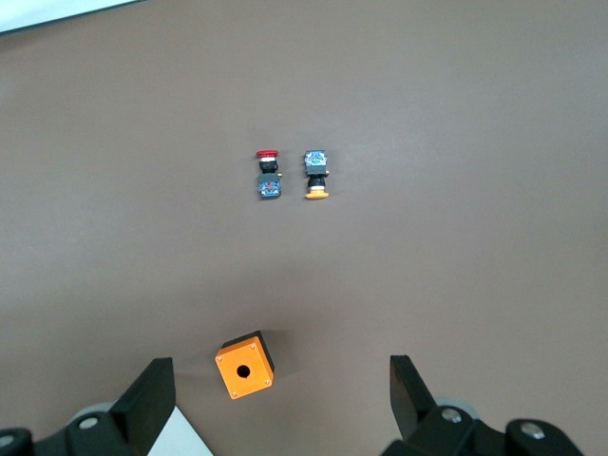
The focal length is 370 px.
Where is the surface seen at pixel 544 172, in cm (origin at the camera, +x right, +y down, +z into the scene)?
(41.6, -10.0, 63.6)

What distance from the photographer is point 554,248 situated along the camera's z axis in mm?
646

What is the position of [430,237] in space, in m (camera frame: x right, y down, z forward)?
(0.219, 0.015, 0.646)

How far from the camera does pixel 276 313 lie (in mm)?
656

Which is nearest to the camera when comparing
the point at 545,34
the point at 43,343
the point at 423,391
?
the point at 423,391

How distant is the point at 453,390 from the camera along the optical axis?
0.666 meters

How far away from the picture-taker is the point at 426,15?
24.27 inches

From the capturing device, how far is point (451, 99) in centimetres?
62.7

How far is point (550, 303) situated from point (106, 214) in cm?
80.5

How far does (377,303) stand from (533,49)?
0.511m

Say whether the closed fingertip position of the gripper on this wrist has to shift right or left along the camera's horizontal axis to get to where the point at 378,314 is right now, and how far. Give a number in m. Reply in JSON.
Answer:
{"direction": "right", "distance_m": 0.140}

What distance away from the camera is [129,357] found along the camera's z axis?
0.662 m

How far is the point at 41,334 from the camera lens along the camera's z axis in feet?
2.166

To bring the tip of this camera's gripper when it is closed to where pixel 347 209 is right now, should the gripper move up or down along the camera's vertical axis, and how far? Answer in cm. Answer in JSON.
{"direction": "up", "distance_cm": 9.5}

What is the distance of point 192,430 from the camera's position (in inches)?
25.57

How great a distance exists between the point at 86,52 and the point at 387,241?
61.1 cm

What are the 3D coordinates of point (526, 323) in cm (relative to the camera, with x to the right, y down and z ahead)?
(39.7, 16.9, 65.6)

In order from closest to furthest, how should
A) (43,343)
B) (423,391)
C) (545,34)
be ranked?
(423,391)
(545,34)
(43,343)

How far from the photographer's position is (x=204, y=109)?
0.630 meters

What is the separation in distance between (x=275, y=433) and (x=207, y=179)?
1.572 ft

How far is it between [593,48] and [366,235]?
49.6cm

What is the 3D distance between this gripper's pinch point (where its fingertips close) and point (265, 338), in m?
0.518

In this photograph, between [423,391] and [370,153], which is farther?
[370,153]

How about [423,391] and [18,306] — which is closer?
[423,391]

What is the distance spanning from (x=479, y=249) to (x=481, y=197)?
0.092m

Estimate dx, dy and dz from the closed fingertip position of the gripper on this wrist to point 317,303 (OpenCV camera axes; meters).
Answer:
(0.031, 0.072, 0.491)
